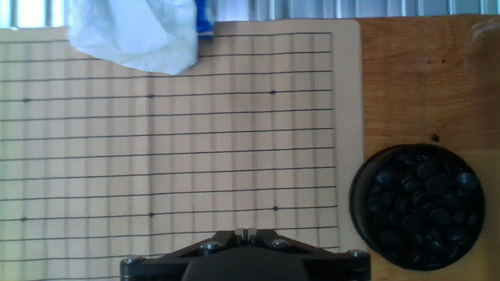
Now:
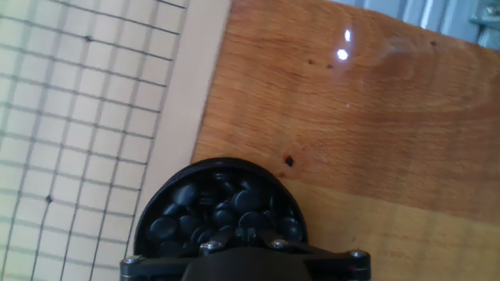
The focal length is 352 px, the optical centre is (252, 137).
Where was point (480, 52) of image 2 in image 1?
out of view
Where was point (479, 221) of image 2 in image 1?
out of view
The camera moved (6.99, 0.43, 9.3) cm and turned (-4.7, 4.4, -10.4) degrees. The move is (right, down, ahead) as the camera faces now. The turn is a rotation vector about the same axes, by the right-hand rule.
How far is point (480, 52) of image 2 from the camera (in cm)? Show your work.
Match in image 1: out of view, so can't triangulate
Depth: about 32.9 cm
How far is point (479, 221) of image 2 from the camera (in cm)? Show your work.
Match in image 1: out of view, so can't triangulate
Depth: about 33.9 cm
